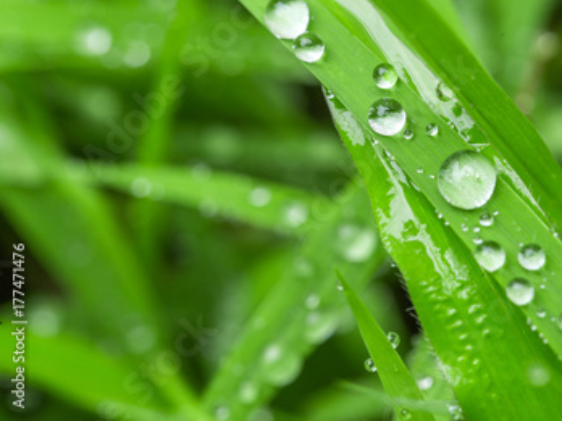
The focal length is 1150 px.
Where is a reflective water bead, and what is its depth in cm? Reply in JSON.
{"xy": [467, 179], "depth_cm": 7.9}
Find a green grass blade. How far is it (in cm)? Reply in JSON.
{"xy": [207, 192], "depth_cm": 10.8}
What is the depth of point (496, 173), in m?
0.079
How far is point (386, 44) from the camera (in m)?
0.082
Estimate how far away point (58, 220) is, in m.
0.119
